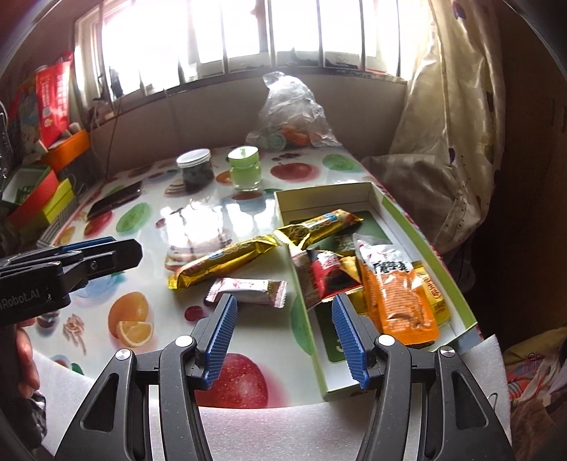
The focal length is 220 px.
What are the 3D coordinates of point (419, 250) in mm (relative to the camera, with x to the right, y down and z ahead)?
(155, 10, 212)

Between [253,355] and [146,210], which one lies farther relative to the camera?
[146,210]

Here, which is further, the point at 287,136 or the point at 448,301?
the point at 287,136

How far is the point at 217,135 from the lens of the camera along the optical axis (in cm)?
58.9

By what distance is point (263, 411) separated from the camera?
12.8 cm

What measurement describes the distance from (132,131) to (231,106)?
0.340 meters

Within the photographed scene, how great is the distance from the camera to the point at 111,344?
168 millimetres

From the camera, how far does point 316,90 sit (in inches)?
20.92

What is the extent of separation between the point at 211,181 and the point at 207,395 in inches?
14.95

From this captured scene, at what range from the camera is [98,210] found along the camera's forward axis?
373mm

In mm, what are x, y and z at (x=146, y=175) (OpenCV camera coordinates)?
(-381, -184, 503)

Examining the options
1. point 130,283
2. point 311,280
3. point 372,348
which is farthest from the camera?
point 130,283

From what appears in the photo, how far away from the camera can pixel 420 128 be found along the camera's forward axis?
528 millimetres

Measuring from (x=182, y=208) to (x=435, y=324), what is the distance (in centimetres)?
39.0

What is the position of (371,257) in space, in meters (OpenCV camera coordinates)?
(0.095, 0.017, 0.218)

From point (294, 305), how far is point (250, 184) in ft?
0.790

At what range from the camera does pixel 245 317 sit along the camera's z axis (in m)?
0.198

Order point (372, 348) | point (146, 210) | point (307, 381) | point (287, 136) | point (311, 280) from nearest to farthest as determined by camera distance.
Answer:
point (372, 348), point (307, 381), point (311, 280), point (146, 210), point (287, 136)

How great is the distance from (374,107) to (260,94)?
36.2 cm

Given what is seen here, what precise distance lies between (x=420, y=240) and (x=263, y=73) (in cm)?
59.7

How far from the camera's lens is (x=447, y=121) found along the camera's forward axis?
1.252ft

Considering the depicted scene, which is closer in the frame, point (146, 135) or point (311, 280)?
point (311, 280)

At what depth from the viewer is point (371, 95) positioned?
0.540 meters
